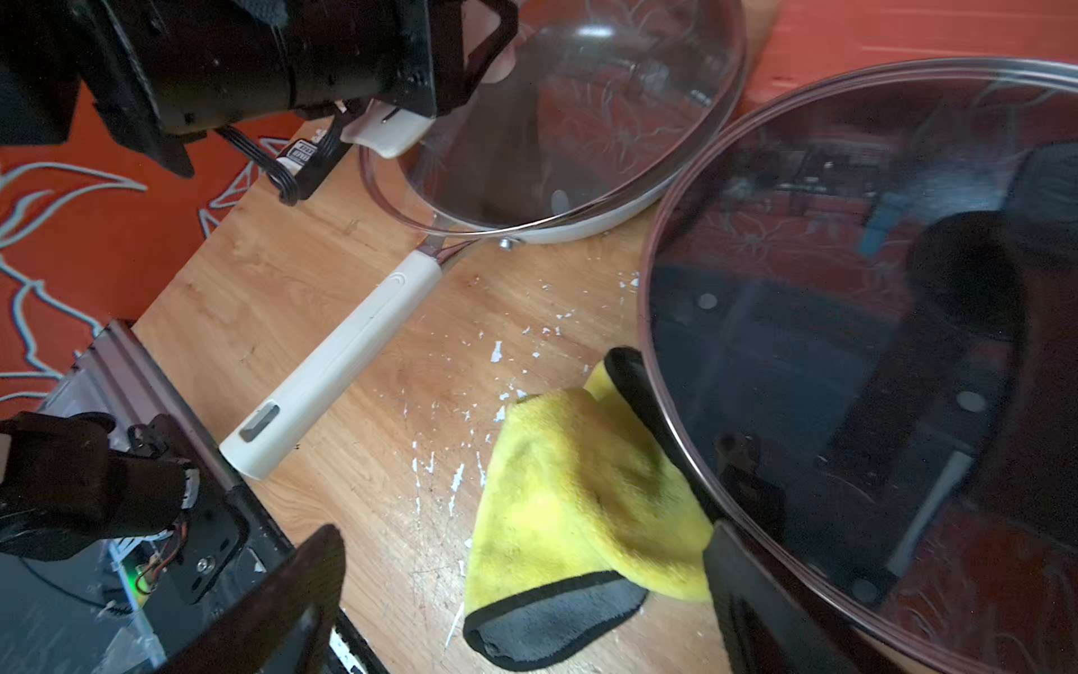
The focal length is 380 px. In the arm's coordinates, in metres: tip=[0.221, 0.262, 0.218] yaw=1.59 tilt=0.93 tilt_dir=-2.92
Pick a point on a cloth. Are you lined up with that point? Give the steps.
Cloth: at (574, 484)
Spot straight below the gripper: (588, 531)
Error right in the image ≈ -0.007 m
Error up in the image ≈ 0.021 m
Image right, in the arm's axes = (cos(yaw), sin(yaw)) = (cos(1.59), sin(1.59)) = (-0.019, 1.000)
Image up, in the arm's axes = (-sin(yaw), cos(yaw)) = (-1.000, -0.019)
Move = error right × image right + error up × image up = -0.007 × (-0.019, 1.000) + 0.021 × (-1.000, -0.019) = (-0.021, -0.007) m
Target = tip + move = (0.221, 0.262) + (-0.021, -0.007) = (0.200, 0.255) m
Length of the move = √((-0.021)² + (-0.007)²) = 0.022 m
Lined up (within 0.02 m)? 0.022 ≥ 0.02, so no
